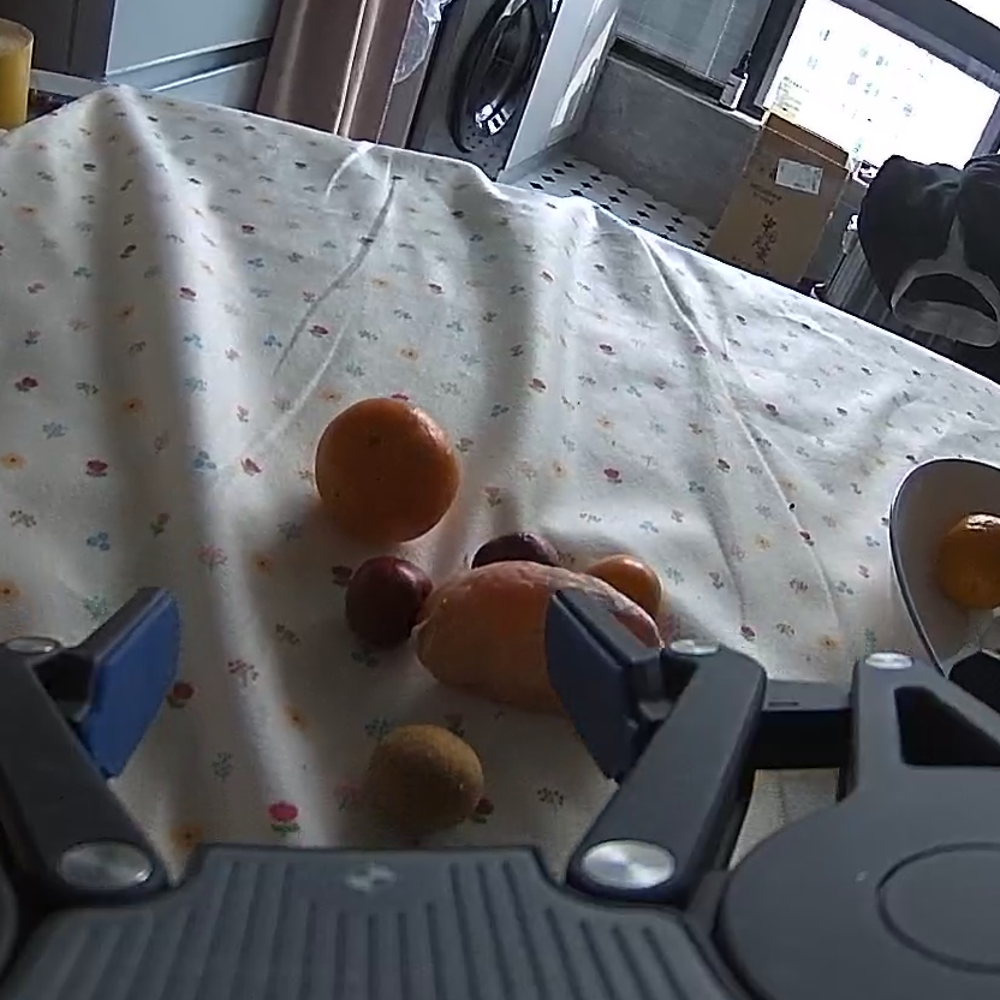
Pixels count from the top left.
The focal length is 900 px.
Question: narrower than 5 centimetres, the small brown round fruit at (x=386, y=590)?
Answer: Yep

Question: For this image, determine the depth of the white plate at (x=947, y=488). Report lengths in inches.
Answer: 12.6 inches, roughly.

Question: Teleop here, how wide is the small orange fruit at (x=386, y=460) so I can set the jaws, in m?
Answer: roughly 0.042 metres

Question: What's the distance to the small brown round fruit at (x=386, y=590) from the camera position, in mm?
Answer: Roughly 231 millimetres.

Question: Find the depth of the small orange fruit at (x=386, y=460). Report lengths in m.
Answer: Around 0.255 metres.

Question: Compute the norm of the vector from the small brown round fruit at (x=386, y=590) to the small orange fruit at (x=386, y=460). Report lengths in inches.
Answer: roughly 1.6 inches

